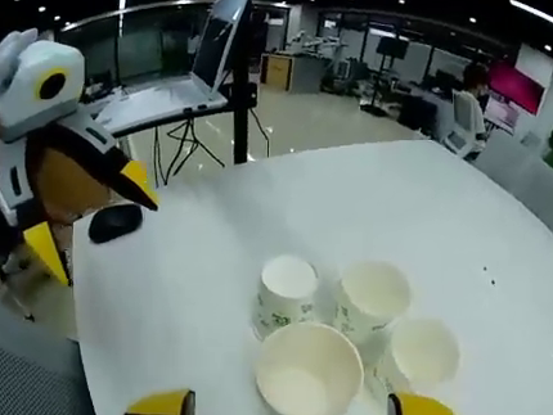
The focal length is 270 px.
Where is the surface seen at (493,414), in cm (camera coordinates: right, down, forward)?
(27.4, 23.8, 17.6)

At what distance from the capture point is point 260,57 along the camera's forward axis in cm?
501.7

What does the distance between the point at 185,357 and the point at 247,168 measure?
412 mm

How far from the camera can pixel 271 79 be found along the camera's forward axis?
4.639 meters

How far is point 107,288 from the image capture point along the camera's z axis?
0.305 metres

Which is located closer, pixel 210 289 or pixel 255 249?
pixel 210 289

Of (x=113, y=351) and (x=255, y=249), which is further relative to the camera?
(x=255, y=249)

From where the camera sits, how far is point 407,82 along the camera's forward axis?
150.88 inches

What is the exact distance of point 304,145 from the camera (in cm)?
262.2

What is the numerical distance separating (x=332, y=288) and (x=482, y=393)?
258 mm

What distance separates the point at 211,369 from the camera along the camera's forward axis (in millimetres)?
235

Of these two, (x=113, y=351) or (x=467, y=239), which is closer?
(x=113, y=351)

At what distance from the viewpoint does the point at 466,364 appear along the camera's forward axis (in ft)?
0.788

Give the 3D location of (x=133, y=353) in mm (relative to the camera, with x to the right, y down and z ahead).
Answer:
(-164, 153, 237)

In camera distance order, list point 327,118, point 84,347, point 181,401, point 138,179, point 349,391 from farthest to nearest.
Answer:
1. point 327,118
2. point 84,347
3. point 138,179
4. point 349,391
5. point 181,401

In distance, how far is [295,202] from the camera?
48.3 centimetres

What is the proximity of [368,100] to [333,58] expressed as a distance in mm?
1115

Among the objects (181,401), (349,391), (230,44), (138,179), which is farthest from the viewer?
(230,44)

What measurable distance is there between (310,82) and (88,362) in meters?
5.019

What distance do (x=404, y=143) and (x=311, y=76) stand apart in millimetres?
4208

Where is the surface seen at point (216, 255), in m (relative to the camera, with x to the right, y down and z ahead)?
(-0.084, 0.065, 0.368)

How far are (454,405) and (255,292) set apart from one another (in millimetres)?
288

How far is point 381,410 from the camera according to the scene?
0.203 m
